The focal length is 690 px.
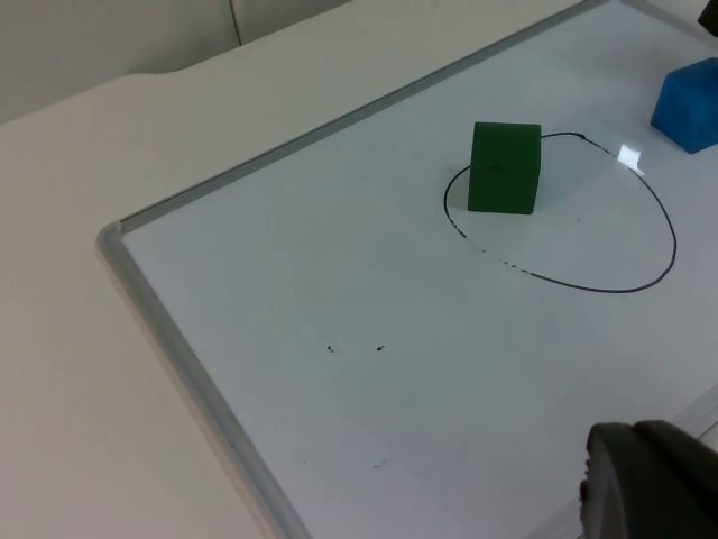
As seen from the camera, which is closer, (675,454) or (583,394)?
(675,454)

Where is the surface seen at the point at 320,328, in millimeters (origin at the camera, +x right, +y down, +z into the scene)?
(-30, 32, 475)

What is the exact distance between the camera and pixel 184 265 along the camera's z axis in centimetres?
52.3

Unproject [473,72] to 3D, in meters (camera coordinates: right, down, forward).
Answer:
(0.106, -0.201, 0.664)

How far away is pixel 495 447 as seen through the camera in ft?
1.344

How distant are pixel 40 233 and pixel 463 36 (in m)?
0.444

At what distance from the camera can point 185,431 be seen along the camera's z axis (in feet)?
1.411

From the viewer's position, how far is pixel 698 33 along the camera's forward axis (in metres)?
0.682

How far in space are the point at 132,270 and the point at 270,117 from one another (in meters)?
0.204

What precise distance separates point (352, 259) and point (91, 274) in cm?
19.8

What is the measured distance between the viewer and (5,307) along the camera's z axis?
50.7cm

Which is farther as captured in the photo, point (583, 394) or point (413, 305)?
point (413, 305)

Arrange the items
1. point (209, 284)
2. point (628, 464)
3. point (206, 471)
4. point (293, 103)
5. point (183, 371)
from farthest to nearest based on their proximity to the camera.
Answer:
point (293, 103)
point (209, 284)
point (183, 371)
point (206, 471)
point (628, 464)

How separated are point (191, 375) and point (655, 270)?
0.329 meters

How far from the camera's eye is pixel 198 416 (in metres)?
0.437

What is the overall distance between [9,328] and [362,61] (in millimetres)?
407

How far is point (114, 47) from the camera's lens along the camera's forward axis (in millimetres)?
688

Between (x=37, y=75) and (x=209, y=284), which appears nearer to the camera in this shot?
(x=209, y=284)

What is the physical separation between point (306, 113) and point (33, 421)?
35.1 cm

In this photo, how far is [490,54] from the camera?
2.234 feet

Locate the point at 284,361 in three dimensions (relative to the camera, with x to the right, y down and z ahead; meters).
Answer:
(-0.053, 0.053, 0.460)

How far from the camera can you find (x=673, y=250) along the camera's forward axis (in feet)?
1.638

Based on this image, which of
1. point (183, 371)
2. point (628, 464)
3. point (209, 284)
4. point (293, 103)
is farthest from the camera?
point (293, 103)
